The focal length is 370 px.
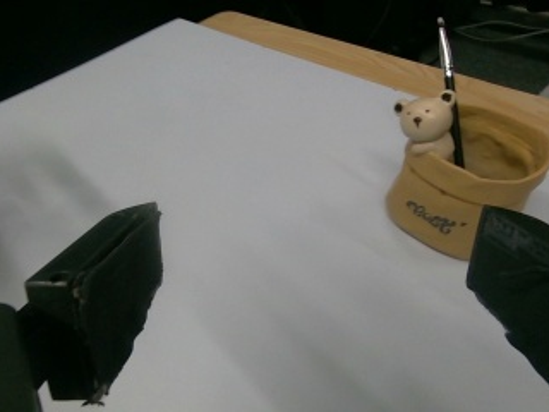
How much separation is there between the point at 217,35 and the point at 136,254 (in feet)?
1.760

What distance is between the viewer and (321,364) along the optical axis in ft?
0.715

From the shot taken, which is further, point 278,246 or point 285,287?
point 278,246

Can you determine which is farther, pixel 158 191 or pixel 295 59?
pixel 295 59

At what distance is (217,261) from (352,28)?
59.08 inches

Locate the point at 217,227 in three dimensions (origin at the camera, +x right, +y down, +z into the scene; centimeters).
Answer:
(-4.6, 1.7, 29.9)

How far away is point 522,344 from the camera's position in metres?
0.075

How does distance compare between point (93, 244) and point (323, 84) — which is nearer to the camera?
point (93, 244)

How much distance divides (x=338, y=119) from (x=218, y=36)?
10.69 inches

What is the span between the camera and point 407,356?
0.215m

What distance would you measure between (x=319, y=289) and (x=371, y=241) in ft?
0.178

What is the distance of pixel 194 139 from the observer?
380 mm

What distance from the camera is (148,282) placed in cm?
8.4

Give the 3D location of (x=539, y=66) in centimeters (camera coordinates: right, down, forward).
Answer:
(104.1, -54.9, 144.3)

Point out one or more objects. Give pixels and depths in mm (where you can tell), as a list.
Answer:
- black pen (450, 84)
- pen cup (470, 177): 200 mm

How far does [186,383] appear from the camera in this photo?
22.0cm

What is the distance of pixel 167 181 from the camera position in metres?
0.343

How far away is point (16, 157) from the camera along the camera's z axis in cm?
39.8
